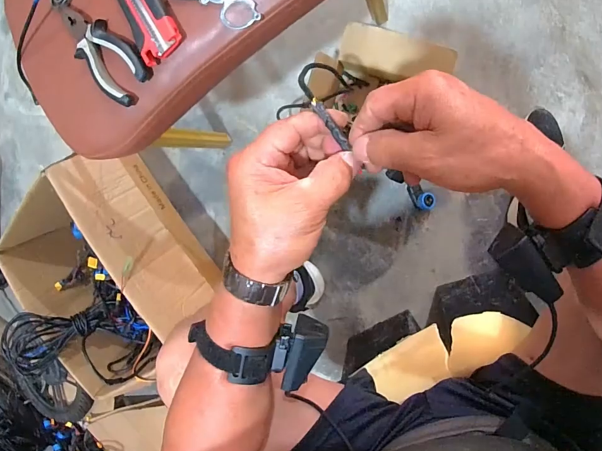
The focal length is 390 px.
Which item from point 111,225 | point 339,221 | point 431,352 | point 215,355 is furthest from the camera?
point 339,221

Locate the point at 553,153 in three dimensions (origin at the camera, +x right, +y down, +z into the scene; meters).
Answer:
(0.160, -0.043, 0.205)

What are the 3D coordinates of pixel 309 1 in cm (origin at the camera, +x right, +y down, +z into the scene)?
(0.5, -19.9, 30.3)

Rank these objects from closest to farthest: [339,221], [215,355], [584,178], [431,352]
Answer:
1. [584,178]
2. [215,355]
3. [431,352]
4. [339,221]

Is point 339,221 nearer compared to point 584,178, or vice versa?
point 584,178

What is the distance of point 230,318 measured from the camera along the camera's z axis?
0.929ft

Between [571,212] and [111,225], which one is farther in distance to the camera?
[111,225]

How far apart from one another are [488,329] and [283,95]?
567 millimetres

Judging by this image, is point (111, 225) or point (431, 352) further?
point (111, 225)

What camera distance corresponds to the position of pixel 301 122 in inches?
10.36

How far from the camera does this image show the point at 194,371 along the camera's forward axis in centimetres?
30.4

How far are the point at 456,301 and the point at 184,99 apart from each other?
604mm

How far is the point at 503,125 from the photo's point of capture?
0.21 meters

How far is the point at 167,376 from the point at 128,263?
0.926 ft

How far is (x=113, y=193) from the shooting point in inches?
25.56

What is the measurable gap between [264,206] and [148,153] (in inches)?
28.46

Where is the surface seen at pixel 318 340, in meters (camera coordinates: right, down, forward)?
(0.014, 0.098, 0.317)

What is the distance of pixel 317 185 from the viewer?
0.26 m

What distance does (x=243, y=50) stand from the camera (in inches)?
12.55

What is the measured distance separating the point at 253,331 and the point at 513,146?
22.2cm

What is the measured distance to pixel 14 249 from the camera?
2.356 feet

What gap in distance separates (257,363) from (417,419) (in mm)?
264

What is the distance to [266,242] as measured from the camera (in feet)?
0.85
